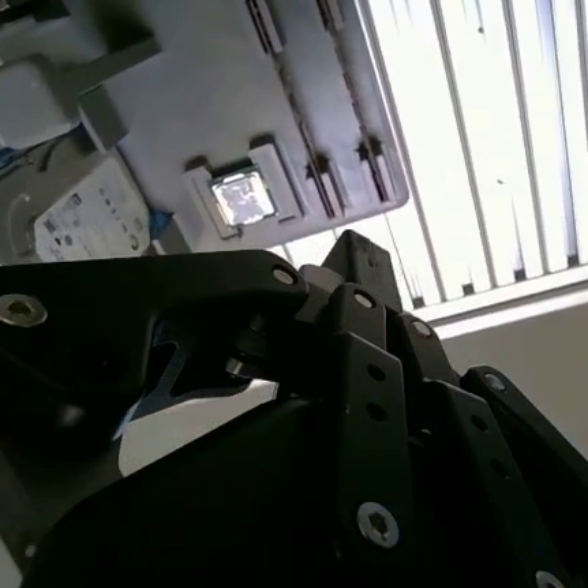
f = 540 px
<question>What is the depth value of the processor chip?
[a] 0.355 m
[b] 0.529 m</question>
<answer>[a]</answer>
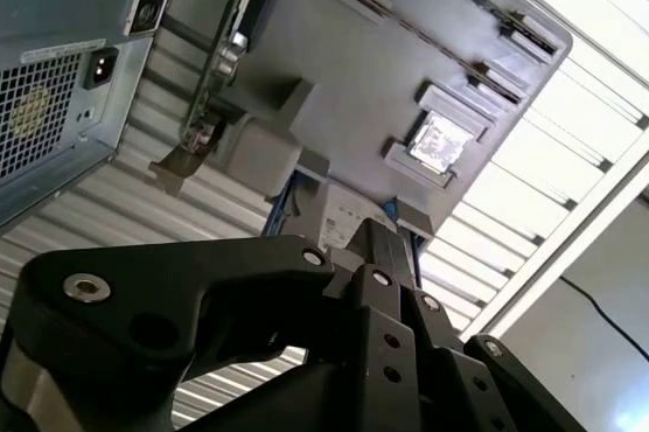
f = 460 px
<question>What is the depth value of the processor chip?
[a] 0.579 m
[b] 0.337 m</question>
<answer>[b]</answer>
